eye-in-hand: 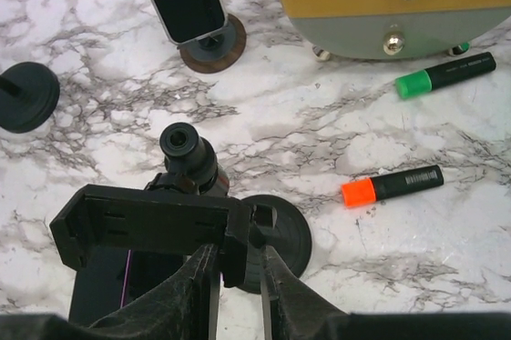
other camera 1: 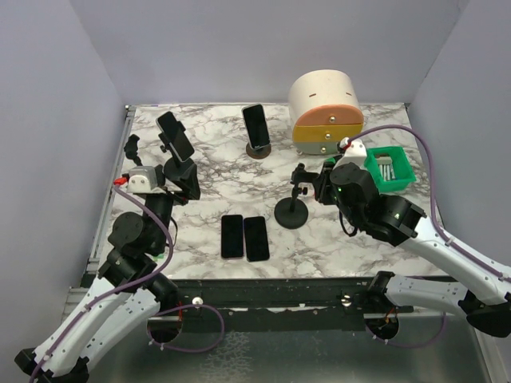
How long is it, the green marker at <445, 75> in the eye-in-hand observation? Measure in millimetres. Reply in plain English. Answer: Measured end to end, the green marker at <445, 75> in the eye-in-hand observation is approximately 108 mm.
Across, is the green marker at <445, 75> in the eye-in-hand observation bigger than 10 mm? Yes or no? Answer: yes
